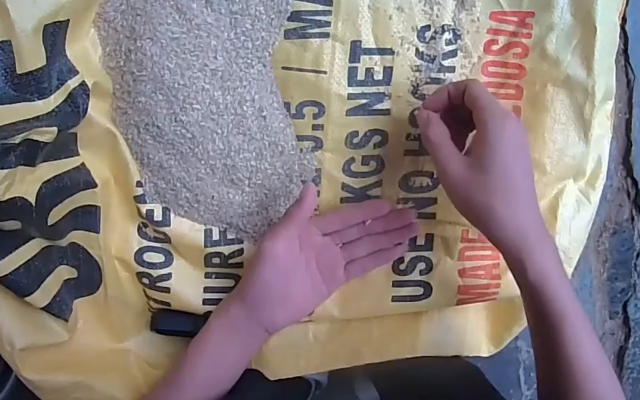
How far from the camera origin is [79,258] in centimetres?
37.8

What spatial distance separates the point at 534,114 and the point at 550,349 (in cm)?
22.1

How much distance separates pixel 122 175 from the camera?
0.394m

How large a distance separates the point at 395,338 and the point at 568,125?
280mm

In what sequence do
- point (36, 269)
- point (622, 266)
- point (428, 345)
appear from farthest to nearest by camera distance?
1. point (622, 266)
2. point (428, 345)
3. point (36, 269)

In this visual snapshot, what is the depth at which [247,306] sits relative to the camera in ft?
1.290

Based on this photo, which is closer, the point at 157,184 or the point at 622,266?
the point at 157,184

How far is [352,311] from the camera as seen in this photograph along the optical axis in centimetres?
44.0

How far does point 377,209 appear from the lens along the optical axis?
0.411 metres

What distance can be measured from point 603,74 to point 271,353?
1.478ft

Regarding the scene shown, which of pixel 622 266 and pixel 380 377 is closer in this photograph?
pixel 380 377

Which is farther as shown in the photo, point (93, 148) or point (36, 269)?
point (93, 148)

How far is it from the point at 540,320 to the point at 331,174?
0.758 ft

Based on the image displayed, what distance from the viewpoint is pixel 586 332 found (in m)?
0.300

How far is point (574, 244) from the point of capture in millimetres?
420

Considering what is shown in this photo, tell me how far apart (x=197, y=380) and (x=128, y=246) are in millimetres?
151

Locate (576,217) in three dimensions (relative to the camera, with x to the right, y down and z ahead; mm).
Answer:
(276, 17, 420)

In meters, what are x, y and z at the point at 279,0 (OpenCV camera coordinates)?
(-0.038, -0.172, 0.355)

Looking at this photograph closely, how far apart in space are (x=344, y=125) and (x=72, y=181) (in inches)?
9.74

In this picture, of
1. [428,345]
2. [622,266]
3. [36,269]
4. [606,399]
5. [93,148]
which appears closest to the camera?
[606,399]

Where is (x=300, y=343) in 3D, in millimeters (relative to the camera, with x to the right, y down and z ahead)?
(-22, 151, 451)

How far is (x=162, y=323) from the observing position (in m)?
0.439

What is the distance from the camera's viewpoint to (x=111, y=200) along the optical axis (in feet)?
1.311
